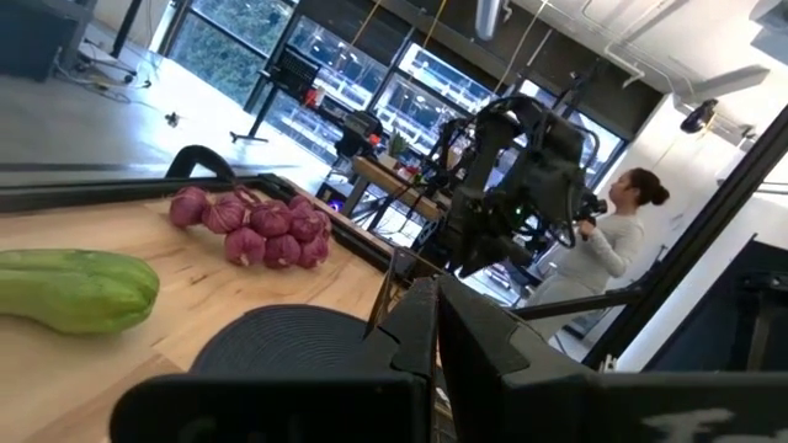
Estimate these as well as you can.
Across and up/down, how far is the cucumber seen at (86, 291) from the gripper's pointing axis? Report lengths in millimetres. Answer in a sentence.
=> The sideways and vertical offset from the gripper's axis to the cucumber seen at (86, 291) is 223 mm left and 79 mm down.
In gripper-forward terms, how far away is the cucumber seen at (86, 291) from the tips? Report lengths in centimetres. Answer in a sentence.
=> The approach-axis offset between the TCP and the cucumber seen at (86, 291) is 14.0 cm.
